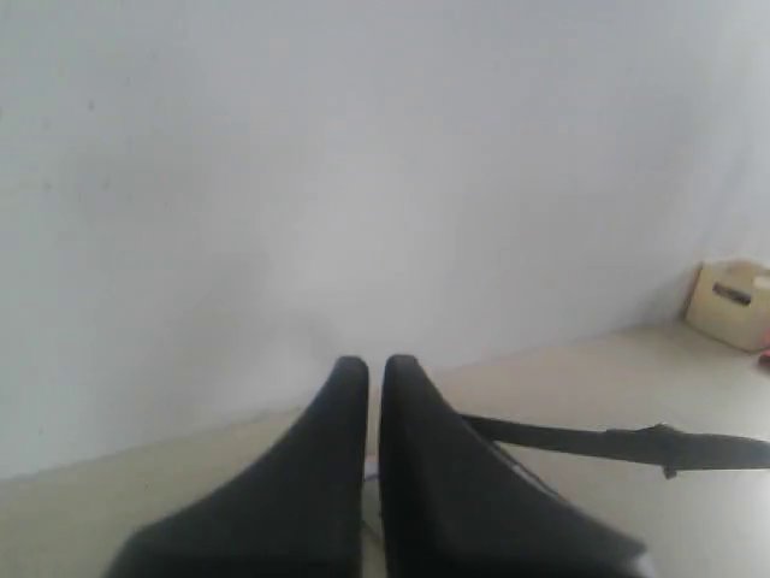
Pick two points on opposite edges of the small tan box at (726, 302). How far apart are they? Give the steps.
True size ~ 14.5 cm
Edges: (726, 260), (726, 344)
Apparent size = 344 - 260 = 84 px
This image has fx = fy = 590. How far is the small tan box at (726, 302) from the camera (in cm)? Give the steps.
Depth = focal length * true size / apparent size = 590 * 14.5 / 84 = 101.8 cm
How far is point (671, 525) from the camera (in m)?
0.580
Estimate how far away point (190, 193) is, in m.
0.515
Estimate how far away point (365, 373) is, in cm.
10.4
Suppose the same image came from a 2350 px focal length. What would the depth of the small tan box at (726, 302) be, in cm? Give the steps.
Depth = focal length * true size / apparent size = 2350 * 14.5 / 84 = 405.7 cm
